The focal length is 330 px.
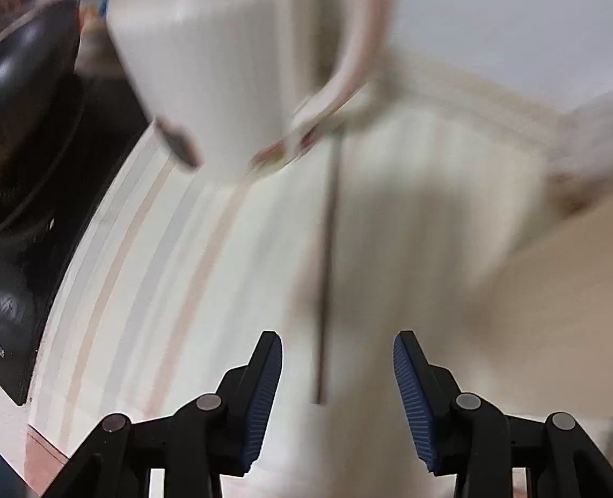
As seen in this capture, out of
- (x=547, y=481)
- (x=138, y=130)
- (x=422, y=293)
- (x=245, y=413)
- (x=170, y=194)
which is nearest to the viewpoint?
(x=547, y=481)

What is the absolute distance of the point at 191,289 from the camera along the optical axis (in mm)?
254

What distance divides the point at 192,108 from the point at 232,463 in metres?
0.21

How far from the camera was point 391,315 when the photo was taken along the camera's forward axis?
24.4 cm

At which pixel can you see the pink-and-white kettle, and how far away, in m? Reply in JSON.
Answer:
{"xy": [226, 50], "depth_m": 0.161}

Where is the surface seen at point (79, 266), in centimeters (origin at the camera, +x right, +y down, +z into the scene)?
(-21.9, 1.6, 26.1)

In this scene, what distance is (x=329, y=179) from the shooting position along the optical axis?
0.29 m

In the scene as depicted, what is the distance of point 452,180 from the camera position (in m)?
0.29

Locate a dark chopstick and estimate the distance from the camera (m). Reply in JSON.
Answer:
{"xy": [328, 265], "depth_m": 0.259}

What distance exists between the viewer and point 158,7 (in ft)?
0.42

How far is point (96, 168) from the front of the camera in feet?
0.97

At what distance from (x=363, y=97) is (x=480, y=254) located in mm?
201

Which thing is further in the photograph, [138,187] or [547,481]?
[138,187]

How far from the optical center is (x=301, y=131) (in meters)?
0.26

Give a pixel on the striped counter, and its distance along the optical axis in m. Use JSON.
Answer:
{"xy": [441, 222], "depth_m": 0.271}

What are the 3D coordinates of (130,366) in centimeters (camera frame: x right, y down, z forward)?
(-14.6, 9.4, 23.2)

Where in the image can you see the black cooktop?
(12, 276)

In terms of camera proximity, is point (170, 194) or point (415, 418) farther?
point (170, 194)

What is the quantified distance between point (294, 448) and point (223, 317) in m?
0.11

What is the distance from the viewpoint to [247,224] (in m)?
0.27

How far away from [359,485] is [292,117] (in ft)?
0.93
